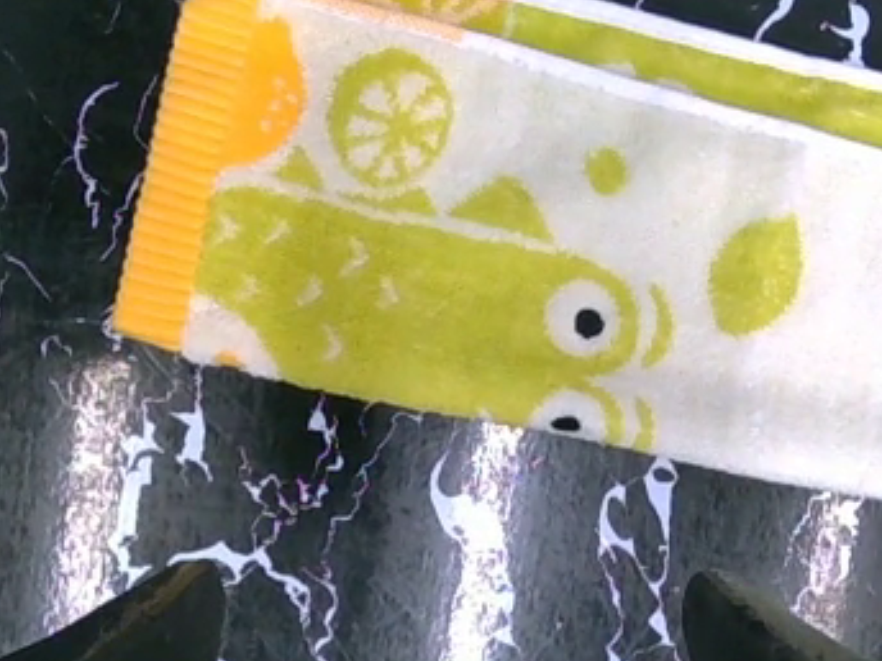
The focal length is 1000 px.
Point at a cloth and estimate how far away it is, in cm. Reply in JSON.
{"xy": [406, 211], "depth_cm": 27.6}
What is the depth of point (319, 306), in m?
0.275
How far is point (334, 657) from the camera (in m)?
0.306
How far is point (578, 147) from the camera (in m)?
0.282
